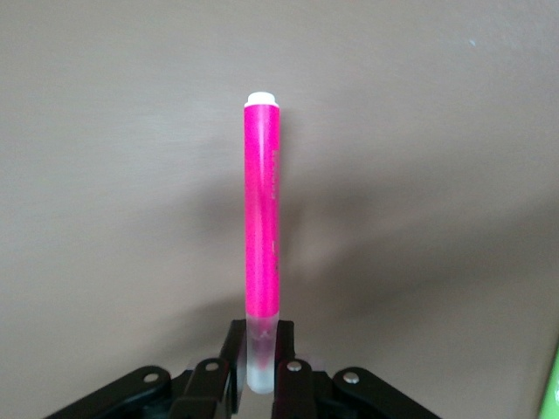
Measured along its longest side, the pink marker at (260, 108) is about 5 inches.
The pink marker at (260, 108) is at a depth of 5 inches.
